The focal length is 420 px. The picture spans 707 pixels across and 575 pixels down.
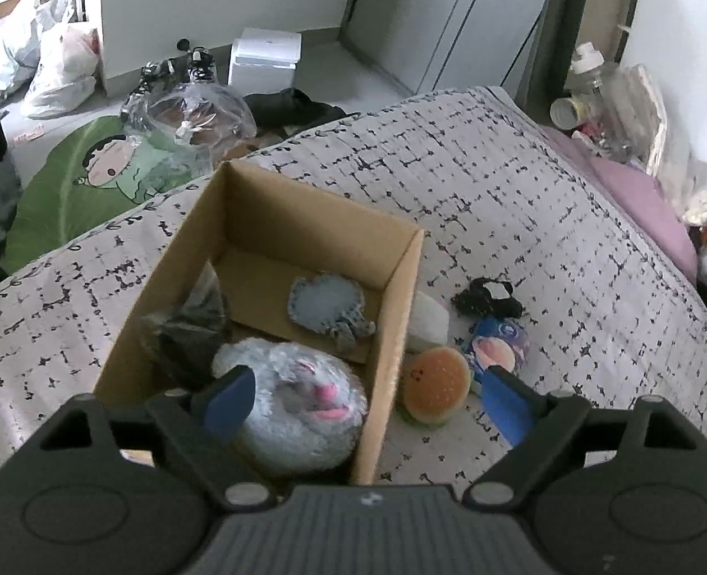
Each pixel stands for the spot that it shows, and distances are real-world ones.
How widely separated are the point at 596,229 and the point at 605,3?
0.592 m

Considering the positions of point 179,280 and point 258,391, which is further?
point 179,280

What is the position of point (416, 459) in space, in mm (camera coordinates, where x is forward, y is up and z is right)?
(293, -130, 46)

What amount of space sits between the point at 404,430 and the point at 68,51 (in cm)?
122.7

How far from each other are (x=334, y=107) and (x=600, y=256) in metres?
0.893

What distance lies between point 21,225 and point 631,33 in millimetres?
1528

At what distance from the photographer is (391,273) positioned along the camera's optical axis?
32.3cm

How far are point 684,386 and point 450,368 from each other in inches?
13.40

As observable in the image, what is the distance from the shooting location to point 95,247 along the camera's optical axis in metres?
0.311

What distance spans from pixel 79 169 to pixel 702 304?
131.6 centimetres

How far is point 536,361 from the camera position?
36.1 centimetres

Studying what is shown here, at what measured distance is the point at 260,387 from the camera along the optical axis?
0.758ft

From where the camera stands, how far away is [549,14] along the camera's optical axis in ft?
1.732

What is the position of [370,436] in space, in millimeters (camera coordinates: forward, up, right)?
(222, -83, 9)

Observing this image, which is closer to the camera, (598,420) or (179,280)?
(598,420)

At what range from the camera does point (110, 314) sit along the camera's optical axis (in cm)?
29.2

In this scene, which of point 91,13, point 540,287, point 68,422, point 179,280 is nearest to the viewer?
point 68,422

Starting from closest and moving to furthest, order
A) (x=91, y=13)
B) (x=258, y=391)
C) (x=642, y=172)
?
(x=258, y=391) → (x=642, y=172) → (x=91, y=13)

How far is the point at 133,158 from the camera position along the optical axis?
36.31 inches

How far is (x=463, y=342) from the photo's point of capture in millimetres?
359

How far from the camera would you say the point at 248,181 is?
11.30 inches

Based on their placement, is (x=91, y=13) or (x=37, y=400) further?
(x=91, y=13)

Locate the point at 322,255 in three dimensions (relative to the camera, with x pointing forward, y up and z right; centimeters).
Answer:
(33.0, 2.5, -2.4)
